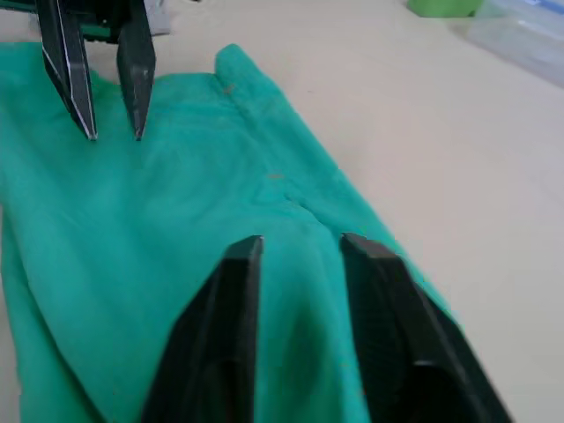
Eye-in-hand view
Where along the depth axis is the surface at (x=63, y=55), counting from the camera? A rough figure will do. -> Roughly 15 cm.
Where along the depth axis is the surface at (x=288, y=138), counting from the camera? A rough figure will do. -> Roughly 20 cm.
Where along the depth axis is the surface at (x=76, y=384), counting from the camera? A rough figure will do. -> Roughly 10 cm.
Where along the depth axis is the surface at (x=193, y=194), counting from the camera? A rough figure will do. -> Roughly 17 cm.
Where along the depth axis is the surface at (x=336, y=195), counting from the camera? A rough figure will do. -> Roughly 17 cm.
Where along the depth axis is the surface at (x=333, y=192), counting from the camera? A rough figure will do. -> Roughly 18 cm.
